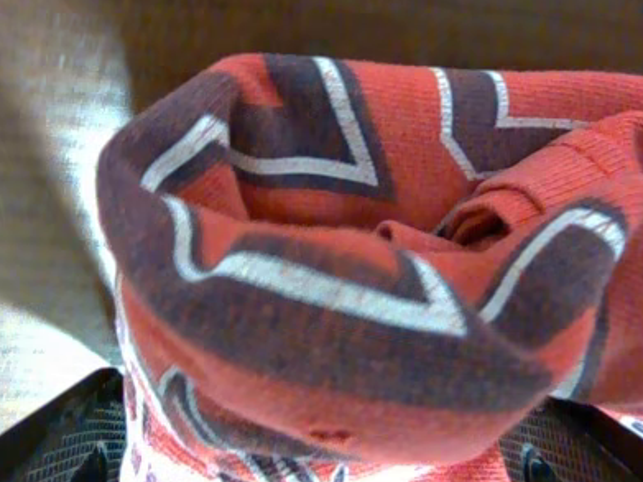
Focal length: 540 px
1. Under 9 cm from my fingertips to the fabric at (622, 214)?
Yes
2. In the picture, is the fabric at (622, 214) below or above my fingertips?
Above
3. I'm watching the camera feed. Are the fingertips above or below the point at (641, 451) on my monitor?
Above
